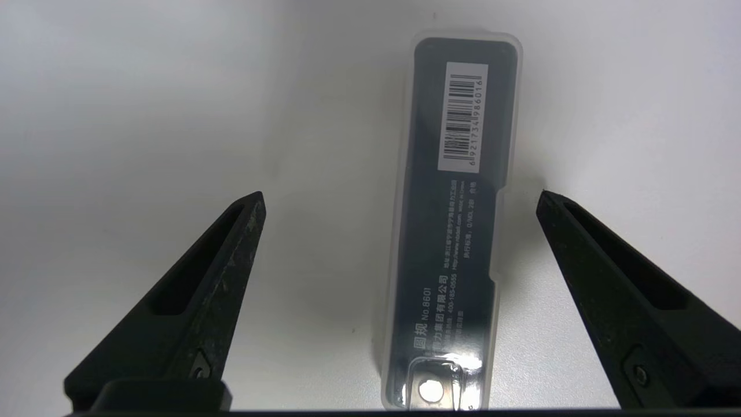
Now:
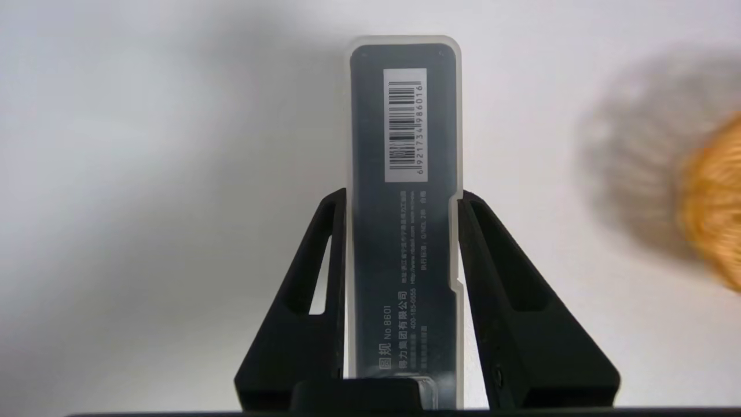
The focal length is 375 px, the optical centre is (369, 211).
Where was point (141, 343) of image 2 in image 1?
[54, 261]
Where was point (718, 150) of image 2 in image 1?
out of view
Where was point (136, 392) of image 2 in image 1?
[33, 325]
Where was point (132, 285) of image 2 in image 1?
[56, 176]
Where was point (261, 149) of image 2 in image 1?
[296, 29]
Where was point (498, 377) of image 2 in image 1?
on the gripper
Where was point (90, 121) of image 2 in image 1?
out of view
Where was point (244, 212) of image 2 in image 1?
[244, 118]
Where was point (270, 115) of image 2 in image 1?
out of view
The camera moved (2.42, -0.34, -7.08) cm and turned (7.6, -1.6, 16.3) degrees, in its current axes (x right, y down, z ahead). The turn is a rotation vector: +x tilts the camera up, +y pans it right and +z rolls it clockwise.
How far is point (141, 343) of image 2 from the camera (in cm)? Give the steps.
Same point in image 1: (54, 261)
Lens distortion: small
With the camera's turn undone = (54, 261) rotated by (-7.6, 1.6, -16.3) degrees = (93, 398)
Shift in y = 398 − 343 = 55 px
Pixels from centre = 398 − 211 = 187 px
Depth = (focal length × move down − pixels from centre × move ahead) ÷ shift = (375 × (-0.34) − 187 × (-7.08)) ÷ 55 = (-127.5 − (-1323.96)) ÷ 55 = 1196.46 ÷ 55 = 21.8 cm
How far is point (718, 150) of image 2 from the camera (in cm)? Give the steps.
Same point in image 1: out of view, so can't triangulate
Depth by eye ≈ 16.5 cm
